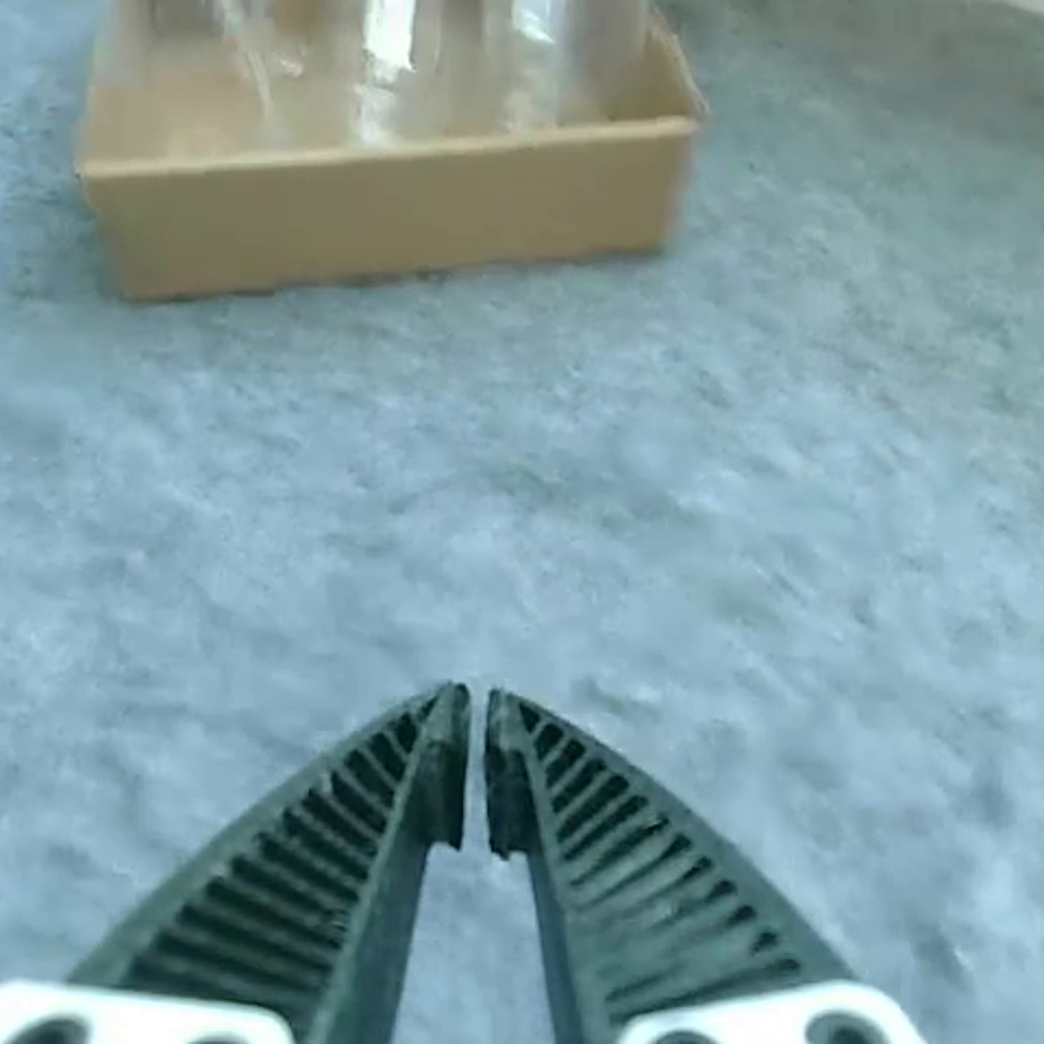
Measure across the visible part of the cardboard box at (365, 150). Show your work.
True size ~ 15.1 cm
Edges: (77, 150), (690, 150)
Apparent size = 690 - 77 = 613 px
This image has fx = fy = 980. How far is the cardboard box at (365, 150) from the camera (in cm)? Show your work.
Distance from the camera = focal length * true size / apparent size = 980 * 15.1 / 613 = 24.1 cm
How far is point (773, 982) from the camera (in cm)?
8.0
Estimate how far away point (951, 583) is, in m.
0.22
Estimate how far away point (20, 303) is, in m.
0.26
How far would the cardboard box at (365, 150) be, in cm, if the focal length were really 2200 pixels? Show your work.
Distance from the camera = focal length * true size / apparent size = 2200 * 15.1 / 613 = 54.2 cm
